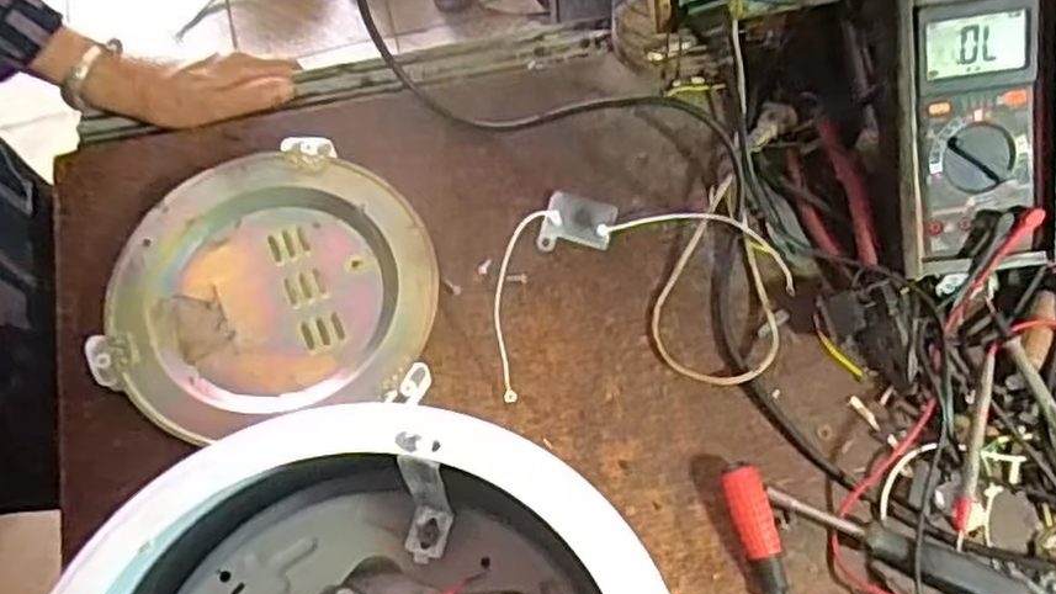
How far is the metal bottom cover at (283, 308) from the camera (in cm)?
56.3
